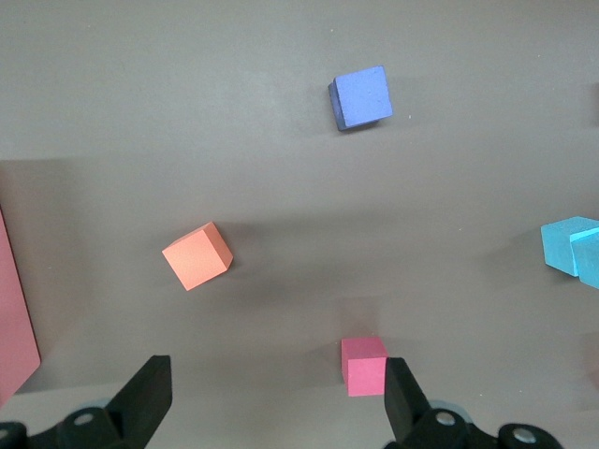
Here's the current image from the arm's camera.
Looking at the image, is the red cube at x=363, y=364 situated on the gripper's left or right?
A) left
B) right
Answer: B
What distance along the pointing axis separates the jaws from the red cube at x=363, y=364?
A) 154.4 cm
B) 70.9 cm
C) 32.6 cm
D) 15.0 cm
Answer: C
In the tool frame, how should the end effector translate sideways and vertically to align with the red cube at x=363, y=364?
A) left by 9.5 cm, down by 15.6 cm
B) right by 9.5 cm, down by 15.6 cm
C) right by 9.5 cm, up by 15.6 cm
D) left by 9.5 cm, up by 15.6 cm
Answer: B
